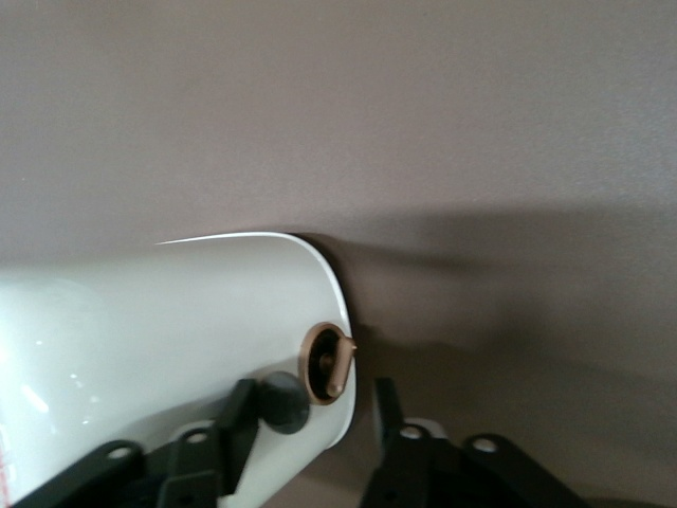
Tell which is farther away: the tan dial or the spot at (90, 419). Answer "None" if you can't see it. Answer: The tan dial
Give a pixel on the grey round toaster button, and its distance along the optical axis in centimeters. Answer "None" if you can't see it. Answer: (284, 402), 15.3 cm
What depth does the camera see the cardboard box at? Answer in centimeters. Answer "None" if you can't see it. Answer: None
How far does the spot at (22, 195) lie from the point of view of this shot? Answer in centimeters. Answer: About 45.0 cm
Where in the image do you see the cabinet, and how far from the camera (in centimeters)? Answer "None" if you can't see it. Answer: None
